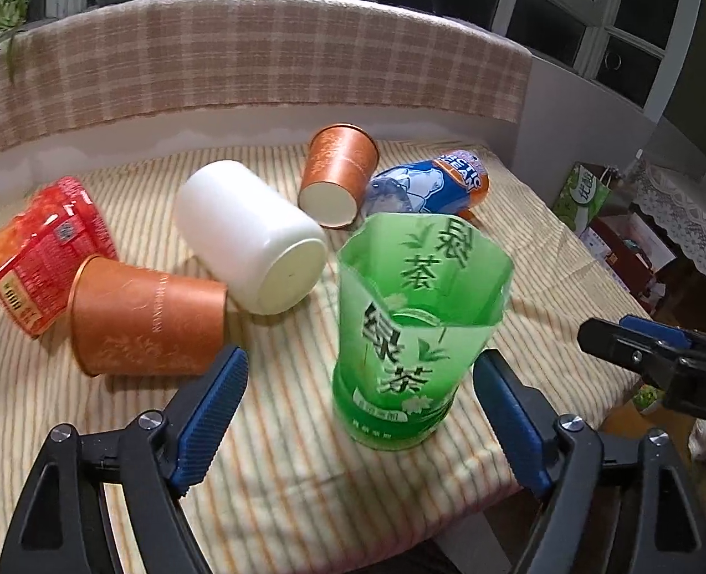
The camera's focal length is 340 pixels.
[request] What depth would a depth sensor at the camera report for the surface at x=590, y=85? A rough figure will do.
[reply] Roughly 48 centimetres
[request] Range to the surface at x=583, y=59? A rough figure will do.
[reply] Roughly 126 centimetres
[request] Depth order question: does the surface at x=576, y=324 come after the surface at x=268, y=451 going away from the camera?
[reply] Yes
